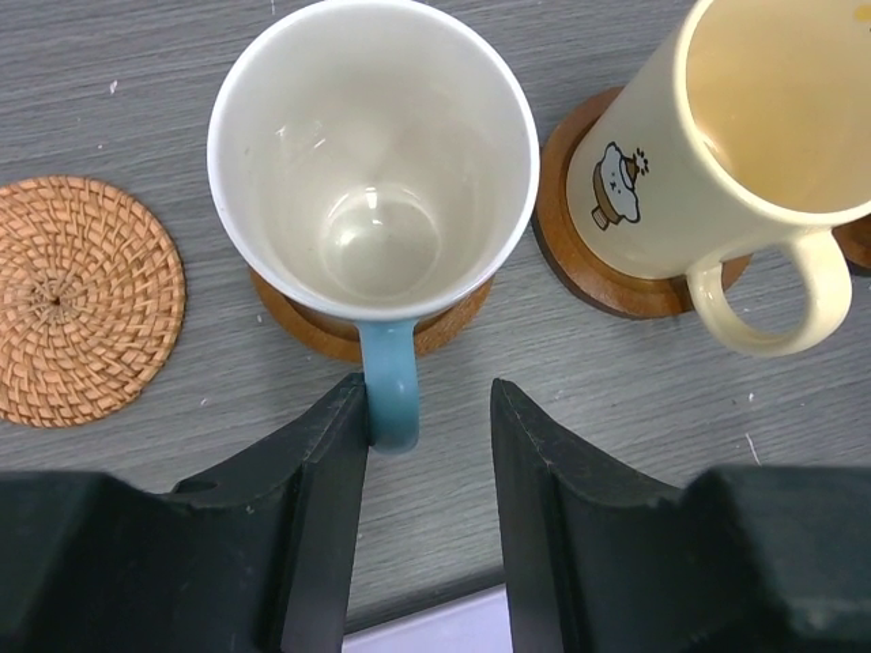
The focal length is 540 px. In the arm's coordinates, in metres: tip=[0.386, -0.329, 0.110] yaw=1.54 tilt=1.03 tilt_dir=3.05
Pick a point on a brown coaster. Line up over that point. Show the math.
Brown coaster: at (91, 278)
Going straight down, the gripper lands at: (427, 389)
Gap right in the picture ~ -0.135 m
Gap up in the picture ~ 0.047 m
Picture right, in the arm's axes = (cos(yaw), sin(yaw)) = (cos(1.54), sin(1.54)) = (0.031, 1.000)
Picture up, in the arm's axes = (-sin(yaw), cos(yaw)) = (-1.000, 0.031)
Move = gap right * picture right + gap up * picture up = -0.135 * (0.031, 1.000) + 0.047 * (-1.000, 0.031) = (-0.051, -0.134) m
Target = tip + move = (0.386, -0.329) + (-0.051, -0.134) = (0.335, -0.463) m
Distance to move = sqrt((-0.051)**2 + (-0.134)**2) = 0.143 m
Lined up before moving (within 0.02 m)? 0.143 >= 0.02, so no
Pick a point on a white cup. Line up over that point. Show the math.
White cup: at (373, 142)
Going straight down, the gripper lands at: (427, 389)
Gap right in the picture ~ -0.018 m
Gap up in the picture ~ 0.086 m
Picture right, in the arm's axes = (cos(yaw), sin(yaw)) = (cos(1.54), sin(1.54)) = (0.031, 1.000)
Picture up, in the arm's axes = (-sin(yaw), cos(yaw)) = (-1.000, 0.031)
Move = gap right * picture right + gap up * picture up = -0.018 * (0.031, 1.000) + 0.086 * (-1.000, 0.031) = (-0.087, -0.015) m
Target = tip + move = (0.386, -0.329) + (-0.087, -0.015) = (0.299, -0.344) m
Distance to move = sqrt((-0.087)**2 + (-0.015)**2) = 0.088 m
Lined up before moving (within 0.02 m)? 0.088 >= 0.02, so no
